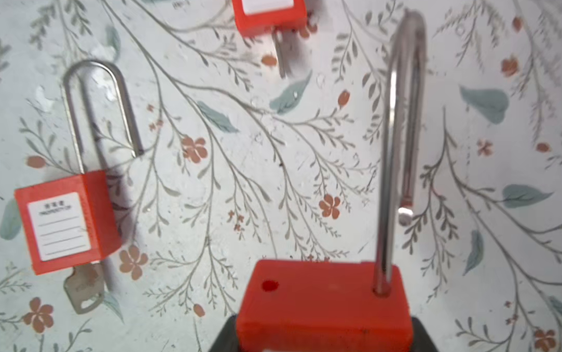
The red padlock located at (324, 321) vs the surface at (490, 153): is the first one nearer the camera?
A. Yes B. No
A. Yes

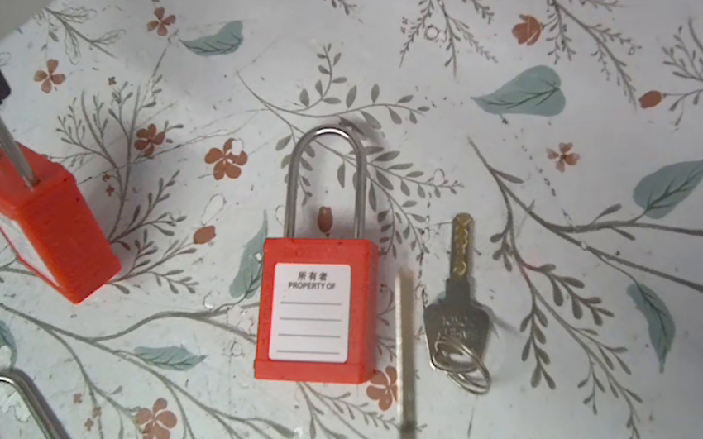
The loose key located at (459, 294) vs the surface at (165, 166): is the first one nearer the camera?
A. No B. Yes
B. Yes

